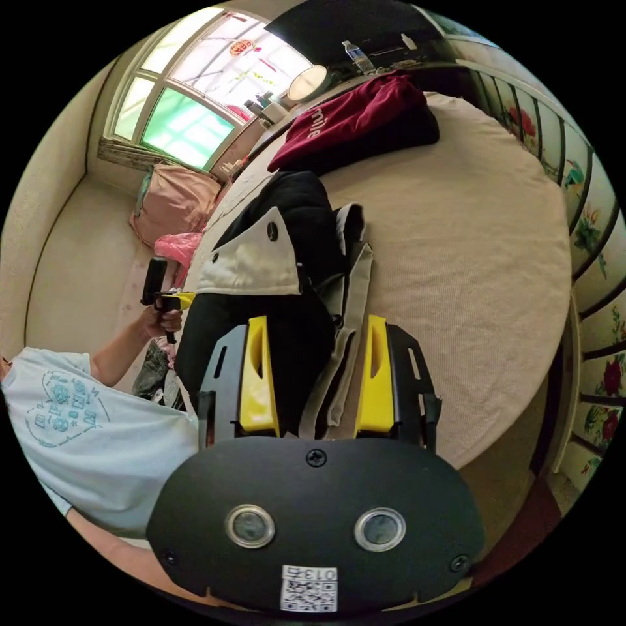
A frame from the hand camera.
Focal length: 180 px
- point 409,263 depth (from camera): 7 inches
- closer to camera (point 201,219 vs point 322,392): point 322,392
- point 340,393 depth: 7 inches
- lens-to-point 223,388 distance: 3 inches
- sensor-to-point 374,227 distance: 8 inches
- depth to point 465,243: 5 inches
